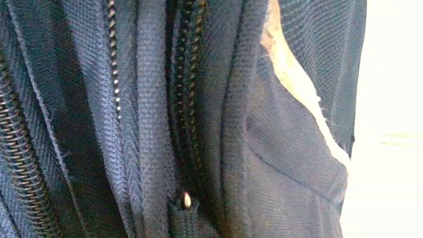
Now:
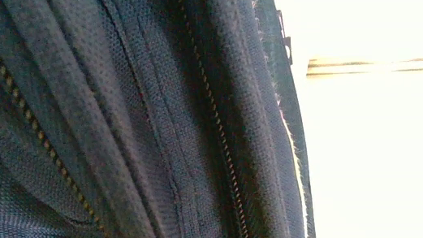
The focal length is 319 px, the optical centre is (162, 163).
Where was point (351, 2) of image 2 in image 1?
[365, 68]
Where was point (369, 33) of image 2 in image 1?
[375, 103]
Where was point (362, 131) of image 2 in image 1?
[359, 197]
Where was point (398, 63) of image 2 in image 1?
[397, 138]
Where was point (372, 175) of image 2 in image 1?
out of view
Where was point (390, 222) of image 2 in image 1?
out of view
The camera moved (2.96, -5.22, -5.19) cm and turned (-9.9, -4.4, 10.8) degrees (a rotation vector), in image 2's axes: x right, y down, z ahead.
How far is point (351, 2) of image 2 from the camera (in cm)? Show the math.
Match in image 1: (365, 68)
Lens distortion: small
Without the rotation = (365, 68) rotated by (9.9, 4.4, -10.8) degrees = (390, -49)
Parallax in y = -49 − 2 = -51 px
Pixels from centre = -49 − 163 = -212 px
Depth = (focal length × move down − pixels from centre × move ahead) / parallax = (319 × (-5.22) − (-212) × (-5.19)) / (-51) = (-1665.18 − 1100.28) / (-51) = -2765.46 / (-51) = 54.2 cm
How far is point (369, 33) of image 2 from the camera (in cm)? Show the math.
Match in image 1: (375, 103)
Lens distortion: small
Without the rotation = (375, 103) rotated by (9.9, 4.4, -10.8) degrees = (405, -9)
Parallax in y = -9 − 33 = -42 px
Pixels from centre = -9 − 163 = -172 px
Depth = (focal length × move down − pixels from centre × move ahead) / parallax = (319 × (-5.22) − (-172) × (-5.19)) / (-42) = (-1665.18 − 892.68) / (-42) = -2557.86 / (-42) = 60.9 cm
